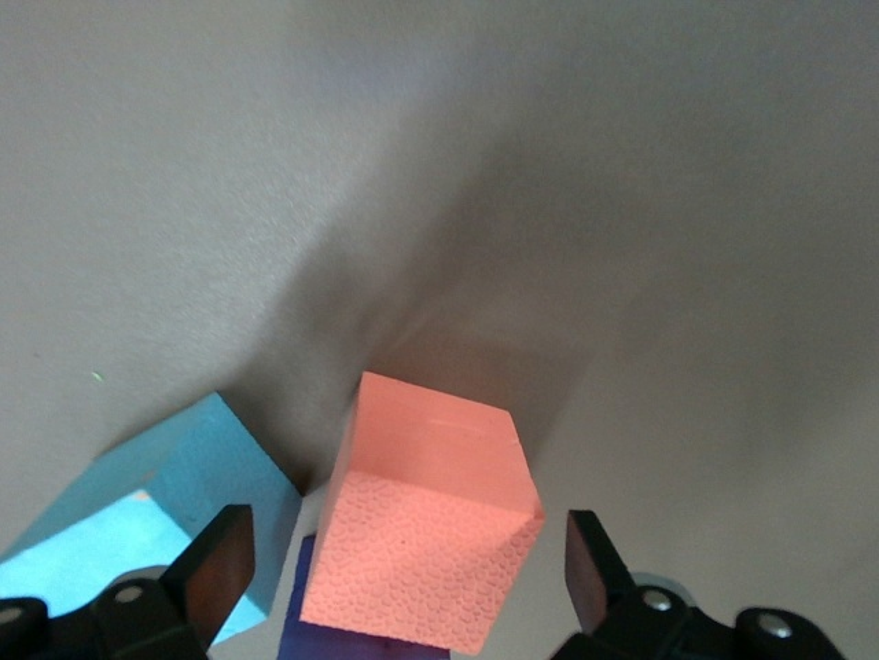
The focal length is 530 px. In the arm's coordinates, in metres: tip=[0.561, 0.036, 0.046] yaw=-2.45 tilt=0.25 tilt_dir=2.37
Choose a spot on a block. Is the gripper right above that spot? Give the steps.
Block: pixel (431, 516)
Spot straight below the gripper: (410, 537)
Error right in the picture ≈ 0.007 m
Error up in the picture ≈ 0.016 m
Picture right, in the arm's axes = (cos(yaw), sin(yaw)) = (cos(-2.45), sin(-2.45)) = (-0.770, -0.638)
Picture up, in the arm's axes = (-sin(yaw), cos(yaw)) = (0.638, -0.770)
Move = error right × picture right + error up × picture up = 0.007 × (-0.770, -0.638) + 0.016 × (0.638, -0.770) = (0.005, -0.017) m
New position = tip + move = (0.561, 0.036) + (0.005, -0.017) = (0.566, 0.019) m
Distance to move = √(0.005² + (-0.017)²) = 0.018 m
Lined up (within 0.02 m)? 0.018 < 0.02, so yes
